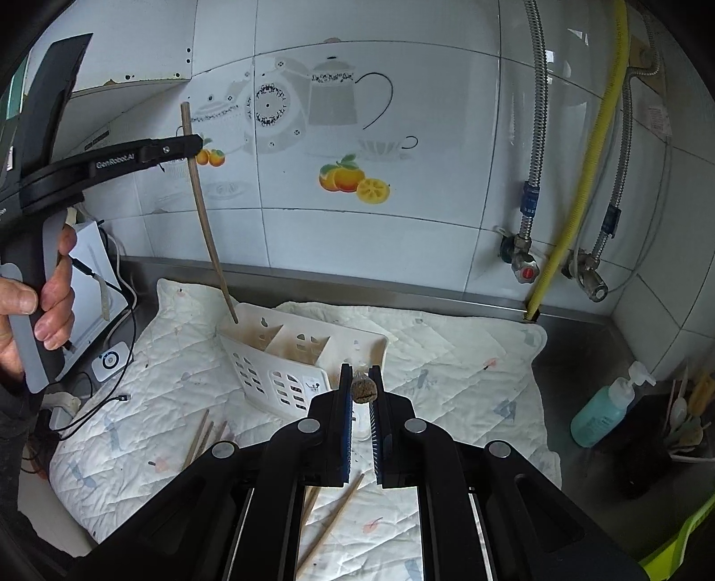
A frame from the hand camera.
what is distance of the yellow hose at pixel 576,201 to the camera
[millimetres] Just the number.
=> 253
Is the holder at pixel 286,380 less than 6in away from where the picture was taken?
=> no
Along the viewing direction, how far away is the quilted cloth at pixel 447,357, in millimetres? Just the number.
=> 437
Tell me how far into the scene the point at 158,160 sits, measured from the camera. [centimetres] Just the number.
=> 13.0
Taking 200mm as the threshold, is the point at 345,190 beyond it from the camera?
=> yes
